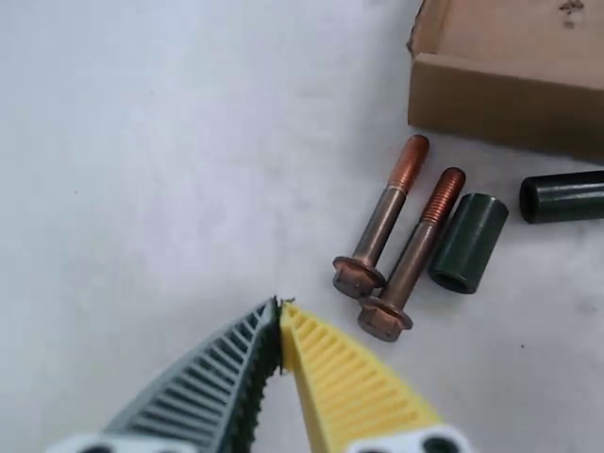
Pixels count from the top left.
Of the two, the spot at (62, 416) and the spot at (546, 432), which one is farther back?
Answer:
spot at (62, 416)
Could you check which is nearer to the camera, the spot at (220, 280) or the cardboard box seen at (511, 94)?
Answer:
cardboard box seen at (511, 94)
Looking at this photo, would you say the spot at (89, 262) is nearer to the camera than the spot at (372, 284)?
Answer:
No
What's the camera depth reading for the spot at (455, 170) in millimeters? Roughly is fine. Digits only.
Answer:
165
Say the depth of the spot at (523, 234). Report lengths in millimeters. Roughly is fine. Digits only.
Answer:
160
